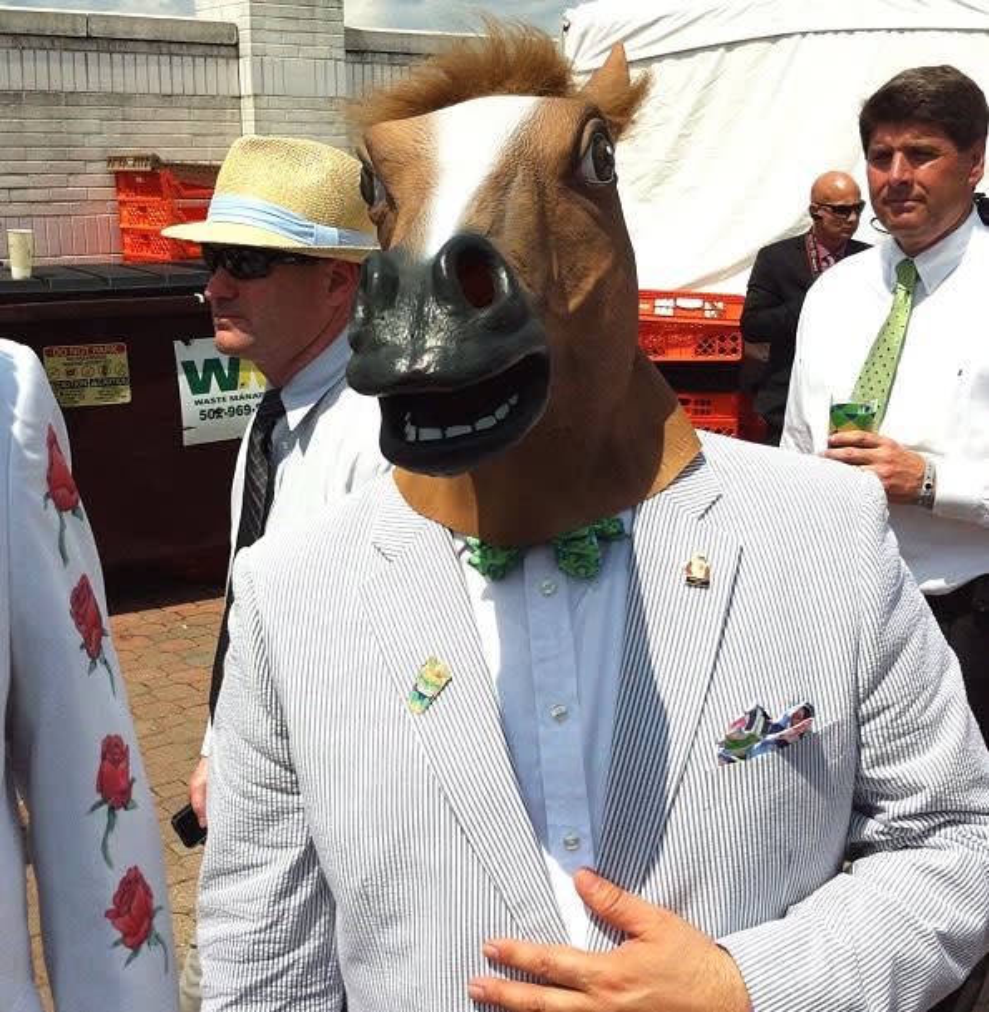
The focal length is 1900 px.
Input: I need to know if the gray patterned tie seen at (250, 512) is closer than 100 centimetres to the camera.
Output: No.
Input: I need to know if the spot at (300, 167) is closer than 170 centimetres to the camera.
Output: No.
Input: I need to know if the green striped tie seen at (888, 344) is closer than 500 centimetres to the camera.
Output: Yes.
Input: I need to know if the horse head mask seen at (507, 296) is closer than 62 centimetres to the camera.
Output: No.
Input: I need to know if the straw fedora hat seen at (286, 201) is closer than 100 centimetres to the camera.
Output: No.
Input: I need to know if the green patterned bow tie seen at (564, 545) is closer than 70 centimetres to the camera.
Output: No.
